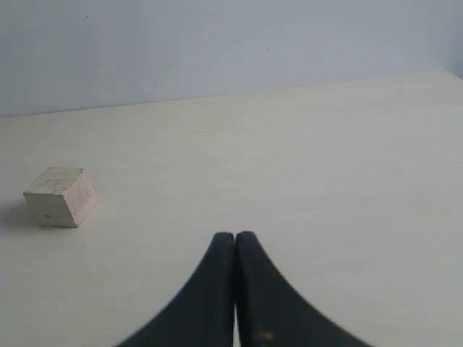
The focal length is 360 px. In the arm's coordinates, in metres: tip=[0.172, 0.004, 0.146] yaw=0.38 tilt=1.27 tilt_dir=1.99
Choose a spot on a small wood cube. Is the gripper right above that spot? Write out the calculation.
Small wood cube: pixel (61, 196)
Going straight down, the gripper lands: below the image
Gap right in the image ≈ -0.192 m
Gap up in the image ≈ 0.203 m
Image right, in the arm's axes = (cos(yaw), sin(yaw)) = (cos(0.38), sin(0.38)) = (0.929, 0.371)
Image up, in the arm's axes = (-sin(yaw), cos(yaw)) = (-0.371, 0.929)
Move = gap right * image right + gap up * image up = -0.192 * (0.929, 0.371) + 0.203 * (-0.371, 0.929) = (-0.254, 0.117) m
Target = tip + move = (0.172, 0.004) + (-0.254, 0.117) = (-0.082, 0.121) m
Length of the move = sqrt((-0.254)^2 + 0.117^2) = 0.280 m
Lined up (within 0.02 m)? 0.280 >= 0.02, so no
